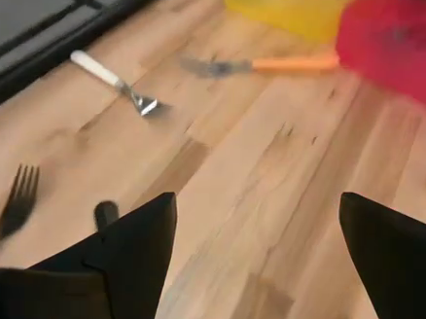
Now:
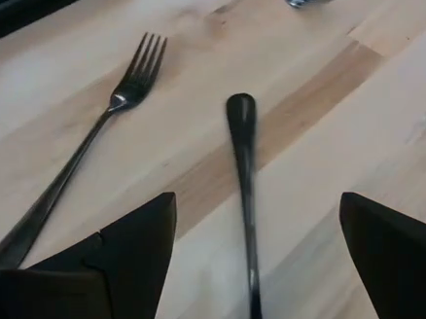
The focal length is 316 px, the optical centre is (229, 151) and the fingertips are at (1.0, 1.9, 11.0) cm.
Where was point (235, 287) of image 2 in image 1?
out of view
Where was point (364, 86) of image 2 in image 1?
[197, 174]
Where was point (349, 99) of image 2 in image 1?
[187, 186]
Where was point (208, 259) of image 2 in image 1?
out of view
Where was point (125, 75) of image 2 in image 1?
[8, 203]
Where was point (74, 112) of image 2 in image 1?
out of view
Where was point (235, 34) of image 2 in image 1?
[98, 148]
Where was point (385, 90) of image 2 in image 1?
[212, 175]
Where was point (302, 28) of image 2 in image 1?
[150, 134]
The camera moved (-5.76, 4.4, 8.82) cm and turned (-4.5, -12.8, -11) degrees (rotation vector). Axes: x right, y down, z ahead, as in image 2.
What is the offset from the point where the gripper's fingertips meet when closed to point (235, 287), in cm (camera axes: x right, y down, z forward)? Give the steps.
Same point in image 1: out of view, so can't triangulate
Depth by eye ≈ 15.2 cm
Right of the camera = (x − centre x) × depth ÷ focal length = (235 − 229) × 15.2 ÷ 316 = 0.3 cm
Down from the camera = (y − centre y) × depth ÷ focal length = (287 − 151) × 15.2 ÷ 316 = 6.5 cm
From the fingertips = (right, down, depth) − fingertips = (0.3, 6.5, 15.2) − (1.0, 1.9, 11.0) = (-0.7, 4.6, 4.2) cm
If I closed now, would that point be between the fingertips? no
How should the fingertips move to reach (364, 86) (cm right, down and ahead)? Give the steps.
Same point in image 1: (197, 174)
Lens distortion: small
Without the rotation = (197, 174) rotated by (4.5, 12.8, 11) degrees = (266, 149)
Disparity in x = 266 − 364 = -98 px
Pixels from centre = 266 − 229 = 37 px
Depth = (focal length × move right − pixels from centre × move ahead) ÷ disparity = (316 × (-5.76) − 37 × 8.82) ÷ (-98) = (-1820.16 − 326.34) ÷ (-98) = -2146.5 ÷ (-98) = 21.9 cm
Right of the camera = (x − centre x) × depth ÷ focal length = (364 − 229) × 21.9 ÷ 316 = 9.4 cm
Down from the camera = (y − centre y) × depth ÷ focal length = (86 − 151) × 21.9 ÷ 316 = -4.5 cm
From the fingertips = (right, down, depth) − fingertips = (9.4, -4.5, 21.9) − (1.0, 1.9, 11.0) = (8.4, -6.4, 10.9) cm
If I closed now, would that point be between the fingertips? no
